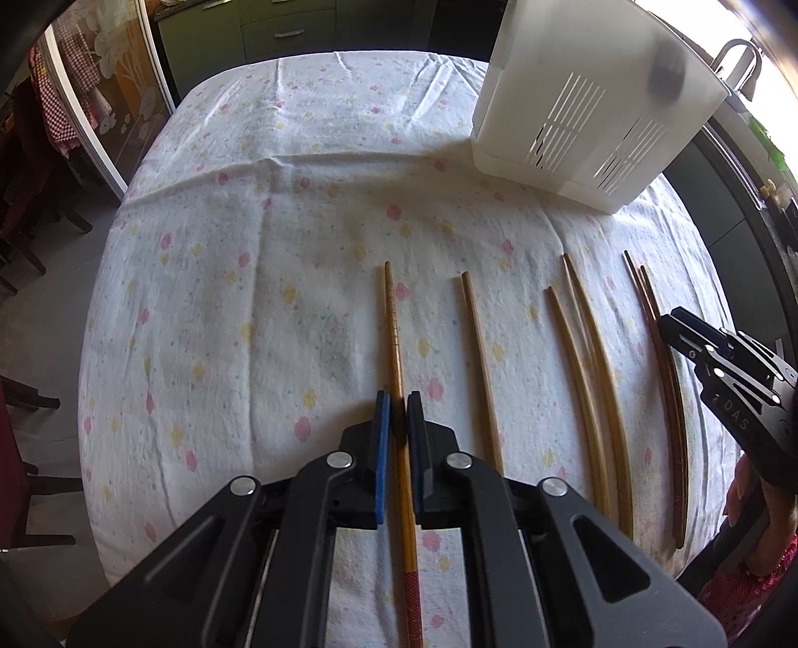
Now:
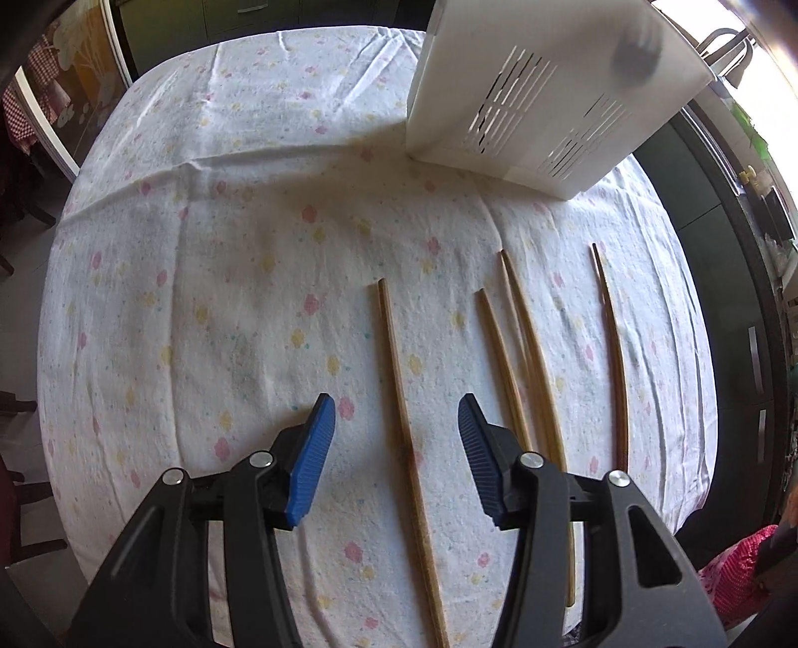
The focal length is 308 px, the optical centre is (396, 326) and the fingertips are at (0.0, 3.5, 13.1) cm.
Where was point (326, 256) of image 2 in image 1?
[413, 250]
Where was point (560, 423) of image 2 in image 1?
[621, 413]
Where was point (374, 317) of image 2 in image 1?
[460, 306]
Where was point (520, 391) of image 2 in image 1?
[587, 380]
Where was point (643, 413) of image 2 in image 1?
[687, 411]
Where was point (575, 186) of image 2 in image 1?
[619, 201]
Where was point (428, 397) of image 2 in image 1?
[510, 382]
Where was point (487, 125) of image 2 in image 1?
[547, 142]
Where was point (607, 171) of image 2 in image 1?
[644, 187]
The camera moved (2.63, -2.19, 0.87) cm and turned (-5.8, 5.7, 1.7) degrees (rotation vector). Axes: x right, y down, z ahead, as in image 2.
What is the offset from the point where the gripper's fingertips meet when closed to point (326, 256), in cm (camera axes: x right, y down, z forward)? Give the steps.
In image 1: (413, 250)
Lens distortion: small
With the camera's turn undone = (413, 250) rotated by (5.8, -5.7, -1.7) degrees = (380, 216)
Parallax in x = 380 - 326 = 54 px
Pixels from centre = 380 - 396 = -16 px
Depth = (focal length * move right - pixels from centre * move ahead) / parallax = (308 * 2.63 - (-16) * 0.87) / 54 = (810.04 - (-13.92)) / 54 = 823.96 / 54 = 15.3 cm
Right of the camera ≈ -3.6 cm
Down from the camera ≈ -3.6 cm
Offset = (right, down, depth) - fingertips = (-3.6, -3.6, 15.3) - (0.0, 3.5, 13.1) = (-3.6, -7.1, 2.2) cm
Is that point where the fingertips would close? no
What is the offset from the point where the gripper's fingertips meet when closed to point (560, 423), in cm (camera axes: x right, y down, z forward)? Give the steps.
In image 1: (621, 413)
Lens distortion: too large to triangulate
Depth by eye ≈ 14.7 cm
Right of the camera ≈ 9.1 cm
Down from the camera ≈ 5.4 cm
Offset = (right, down, depth) - fingertips = (9.1, 5.4, 14.7) - (0.0, 3.5, 13.1) = (9.1, 1.9, 1.6) cm
Is that point where the fingertips would close? no
